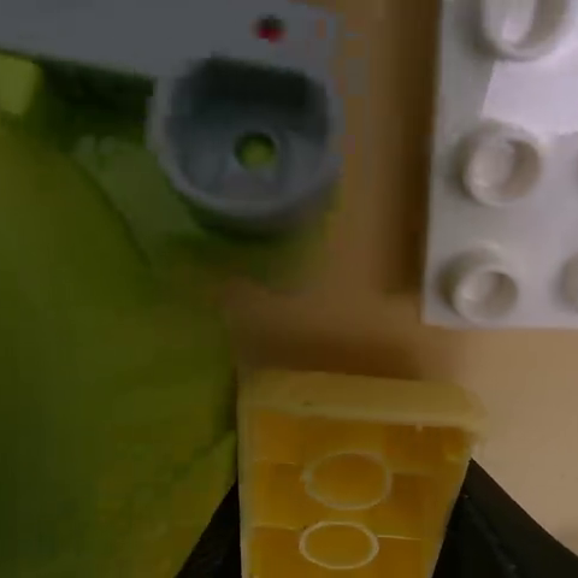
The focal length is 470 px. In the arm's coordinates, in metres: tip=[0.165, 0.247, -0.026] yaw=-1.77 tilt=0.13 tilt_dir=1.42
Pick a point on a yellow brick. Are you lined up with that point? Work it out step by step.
Yellow brick: pixel (347, 481)
Spot straight below the gripper: (339, 464)
Offset right in the image ≈ 0.003 m
Offset up in the image ≈ 0.019 m (measured in the arm's xy plane; from this camera angle, the point appears below the landing spot)
Image right, in the arm's axes = (cos(yaw), sin(yaw)) = (cos(-1.77), sin(-1.77)) = (-0.198, -0.980)
Image up, in the arm's axes = (-sin(yaw), cos(yaw)) = (0.980, -0.198)
Move = offset right * image right + offset up * image up = 0.003 * (-0.198, -0.980) + 0.019 * (0.980, -0.198) = (0.018, -0.007) m
New position = tip + move = (0.165, 0.247) + (0.018, -0.007) = (0.183, 0.240) m
Length of the move = sqrt(0.018^2 + (-0.007)^2) = 0.019 m
Lined up (within 0.02 m)? 0.019 < 0.02, so yes
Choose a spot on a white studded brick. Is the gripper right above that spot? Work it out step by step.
White studded brick: pixel (555, 181)
Spot straight below the gripper: (339, 464)
Offset right in the image ≈ 0.028 m
Offset up in the image ≈ 0.060 m
Image right, in the arm's axes = (cos(yaw), sin(yaw)) = (cos(-1.77), sin(-1.77)) = (-0.198, -0.980)
Image up, in the arm's axes = (-sin(yaw), cos(yaw)) = (0.980, -0.198)
Move = offset right * image right + offset up * image up = 0.028 * (-0.198, -0.980) + 0.060 * (0.980, -0.198) = (0.053, -0.039) m
New position = tip + move = (0.165, 0.247) + (0.053, -0.039) = (0.218, 0.208) m
Length of the move = sqrt(0.053^2 + (-0.039)^2) = 0.066 m
Lined up (within 0.02 m)? 0.066 >= 0.02, so no
